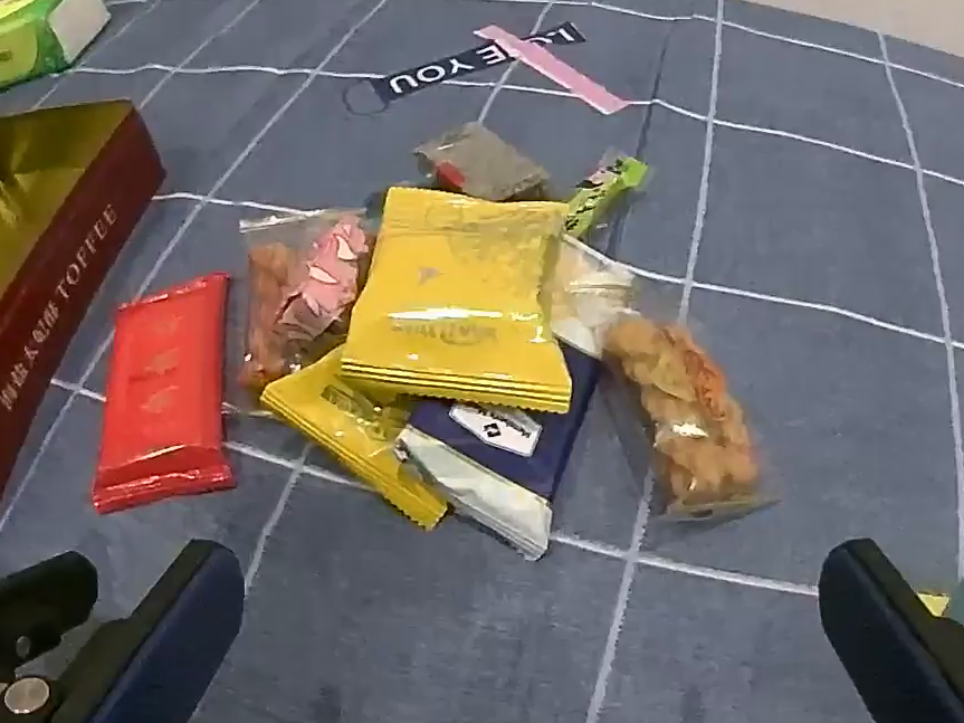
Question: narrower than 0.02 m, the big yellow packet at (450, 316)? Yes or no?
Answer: No.

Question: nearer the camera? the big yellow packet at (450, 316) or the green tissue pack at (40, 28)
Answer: The big yellow packet.

